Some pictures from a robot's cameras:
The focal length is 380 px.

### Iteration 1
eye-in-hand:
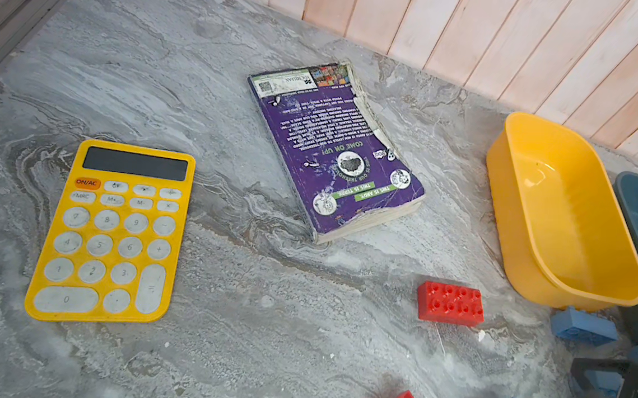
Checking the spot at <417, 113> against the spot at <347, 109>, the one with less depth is the spot at <347, 109>.
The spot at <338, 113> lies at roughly 43.4 cm from the camera.

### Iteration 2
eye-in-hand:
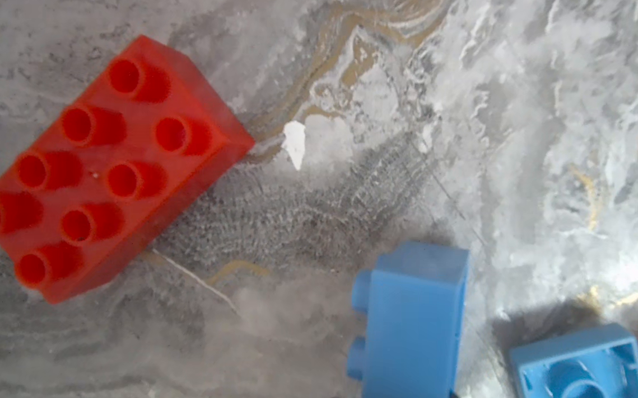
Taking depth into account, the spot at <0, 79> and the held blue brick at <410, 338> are 13.9 cm apart.

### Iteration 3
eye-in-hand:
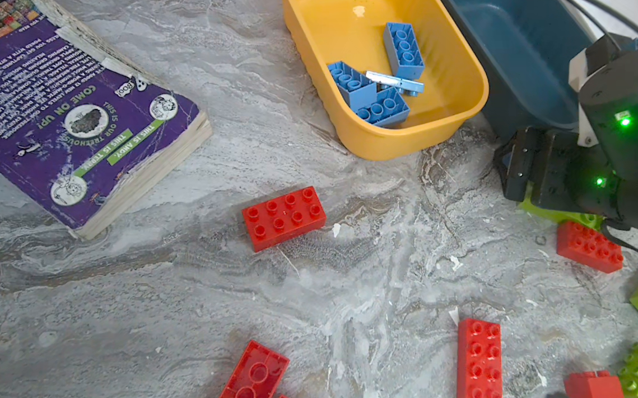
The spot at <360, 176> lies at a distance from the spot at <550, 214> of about 21.1 cm.
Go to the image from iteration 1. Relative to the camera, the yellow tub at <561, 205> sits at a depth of 48.7 cm.
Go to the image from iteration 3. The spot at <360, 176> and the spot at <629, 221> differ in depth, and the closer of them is the spot at <629, 221>.
